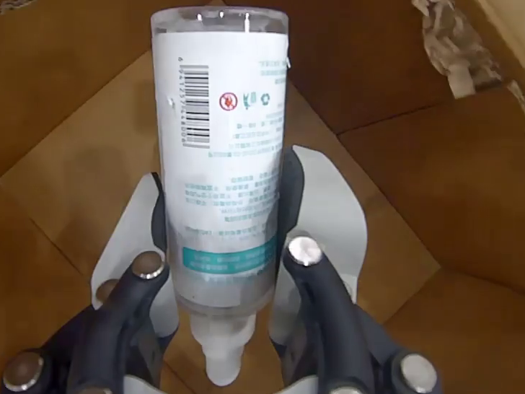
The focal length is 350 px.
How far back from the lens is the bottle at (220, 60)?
8.7 centimeters
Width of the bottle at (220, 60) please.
3.4 centimeters
